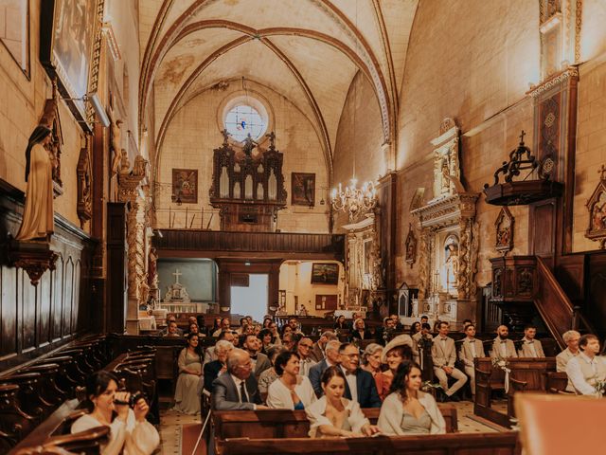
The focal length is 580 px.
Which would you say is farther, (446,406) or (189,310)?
(189,310)

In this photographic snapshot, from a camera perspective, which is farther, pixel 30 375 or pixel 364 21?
pixel 364 21

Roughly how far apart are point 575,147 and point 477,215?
150 inches

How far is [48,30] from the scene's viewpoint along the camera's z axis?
258 inches

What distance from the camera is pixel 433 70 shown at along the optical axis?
16.5m

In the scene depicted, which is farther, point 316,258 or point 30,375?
point 316,258

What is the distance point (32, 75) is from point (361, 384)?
5.03 m

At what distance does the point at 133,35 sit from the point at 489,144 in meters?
10.3

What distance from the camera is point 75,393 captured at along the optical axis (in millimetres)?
6195

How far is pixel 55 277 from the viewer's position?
782cm

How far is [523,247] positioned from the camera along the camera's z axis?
11.6 m

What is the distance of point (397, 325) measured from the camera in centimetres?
1357

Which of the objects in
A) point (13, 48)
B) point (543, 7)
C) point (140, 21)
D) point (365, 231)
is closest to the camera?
point (13, 48)

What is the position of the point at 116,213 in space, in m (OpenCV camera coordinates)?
(-3.63, -0.27, 11.29)

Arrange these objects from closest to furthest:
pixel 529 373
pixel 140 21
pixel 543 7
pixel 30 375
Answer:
1. pixel 30 375
2. pixel 529 373
3. pixel 543 7
4. pixel 140 21

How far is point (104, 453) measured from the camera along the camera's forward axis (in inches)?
138

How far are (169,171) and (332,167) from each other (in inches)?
309

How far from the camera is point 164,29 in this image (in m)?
18.8

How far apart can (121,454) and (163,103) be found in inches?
932

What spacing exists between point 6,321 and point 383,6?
15818 millimetres

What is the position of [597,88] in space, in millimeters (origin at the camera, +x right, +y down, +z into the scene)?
(4931, -2326, 9695)

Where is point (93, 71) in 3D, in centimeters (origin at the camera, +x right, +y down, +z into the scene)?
(-308, -229, 848)

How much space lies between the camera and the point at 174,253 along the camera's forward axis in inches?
933
